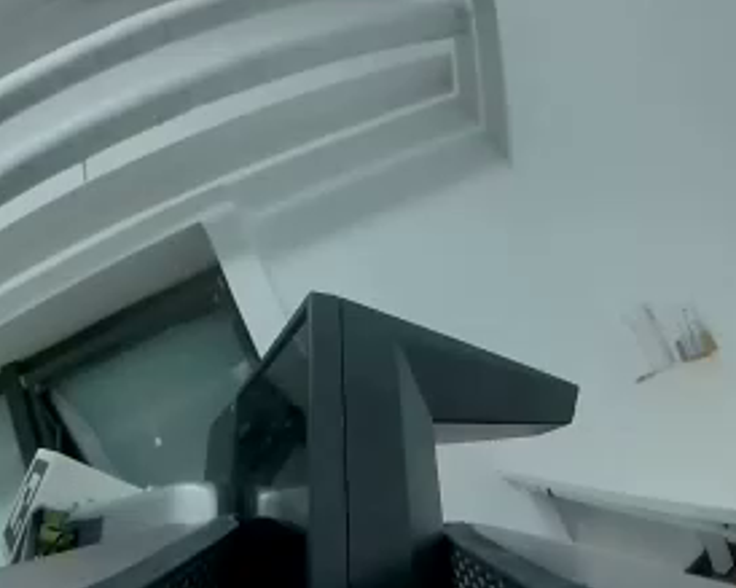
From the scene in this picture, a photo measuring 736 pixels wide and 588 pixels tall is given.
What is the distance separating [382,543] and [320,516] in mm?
17

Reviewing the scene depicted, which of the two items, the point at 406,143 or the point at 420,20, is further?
the point at 406,143

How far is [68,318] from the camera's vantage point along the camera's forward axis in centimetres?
114.8

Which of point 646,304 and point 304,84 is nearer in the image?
point 646,304

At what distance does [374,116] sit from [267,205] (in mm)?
506

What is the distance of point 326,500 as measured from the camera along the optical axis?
91mm

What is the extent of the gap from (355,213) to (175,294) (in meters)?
0.675

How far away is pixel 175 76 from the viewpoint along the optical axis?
920 millimetres

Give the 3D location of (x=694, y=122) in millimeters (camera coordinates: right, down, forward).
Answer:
(711, -379, 732)

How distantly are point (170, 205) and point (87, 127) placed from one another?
0.335 metres

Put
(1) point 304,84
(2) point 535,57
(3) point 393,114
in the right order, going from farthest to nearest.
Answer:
(3) point 393,114 → (1) point 304,84 → (2) point 535,57

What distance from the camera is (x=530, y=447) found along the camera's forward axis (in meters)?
0.968

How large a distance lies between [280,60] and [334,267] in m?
0.601

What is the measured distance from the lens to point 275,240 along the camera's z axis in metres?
1.173

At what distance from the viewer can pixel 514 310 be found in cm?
116.3

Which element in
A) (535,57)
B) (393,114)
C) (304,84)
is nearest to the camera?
(535,57)

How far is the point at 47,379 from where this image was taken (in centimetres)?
121.1

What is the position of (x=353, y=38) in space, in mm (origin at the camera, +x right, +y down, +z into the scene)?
(-34, -741, 1081)

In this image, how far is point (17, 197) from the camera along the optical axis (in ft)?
2.840

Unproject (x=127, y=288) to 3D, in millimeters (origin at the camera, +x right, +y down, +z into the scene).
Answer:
(-780, -24, 1194)

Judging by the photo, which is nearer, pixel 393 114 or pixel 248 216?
pixel 248 216

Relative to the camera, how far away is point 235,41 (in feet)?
3.215

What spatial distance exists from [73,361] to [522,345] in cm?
150.0
